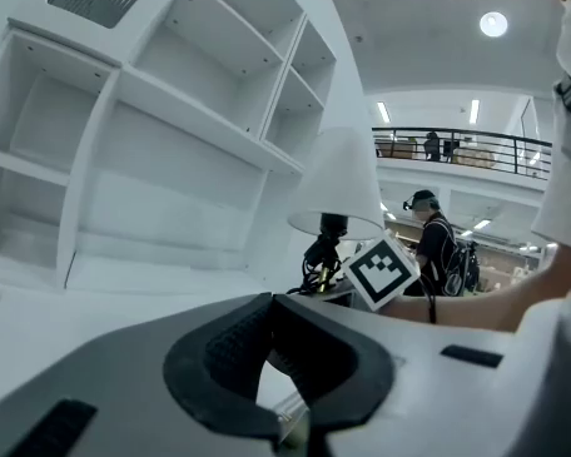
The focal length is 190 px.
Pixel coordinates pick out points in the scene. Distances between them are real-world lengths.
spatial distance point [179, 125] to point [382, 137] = 520 cm
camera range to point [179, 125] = 53 cm
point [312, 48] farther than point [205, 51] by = 18 cm
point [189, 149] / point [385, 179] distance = 445 cm
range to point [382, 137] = 433 cm
